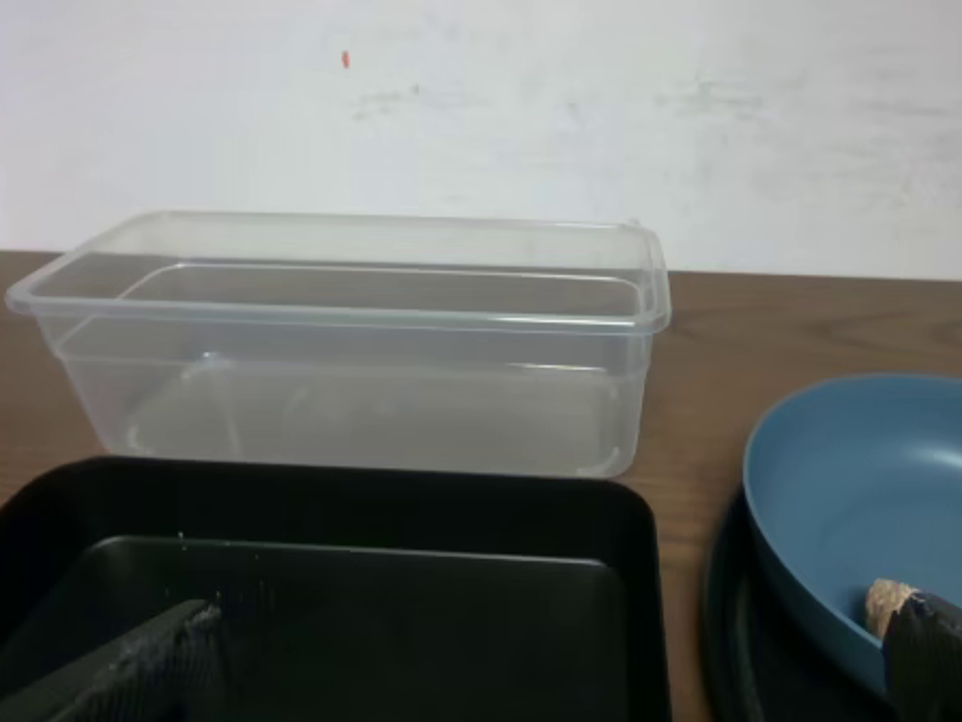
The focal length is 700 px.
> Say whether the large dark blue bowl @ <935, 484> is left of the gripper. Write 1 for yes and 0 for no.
0
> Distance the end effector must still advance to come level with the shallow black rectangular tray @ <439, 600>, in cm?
16 cm
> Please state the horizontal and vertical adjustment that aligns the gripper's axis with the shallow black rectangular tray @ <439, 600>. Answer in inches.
2 in left; 6 in down
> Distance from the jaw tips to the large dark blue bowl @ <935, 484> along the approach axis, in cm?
23 cm
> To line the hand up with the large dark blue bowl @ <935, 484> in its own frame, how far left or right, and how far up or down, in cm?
19 cm right; 13 cm down
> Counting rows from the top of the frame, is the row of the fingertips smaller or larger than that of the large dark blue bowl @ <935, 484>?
larger
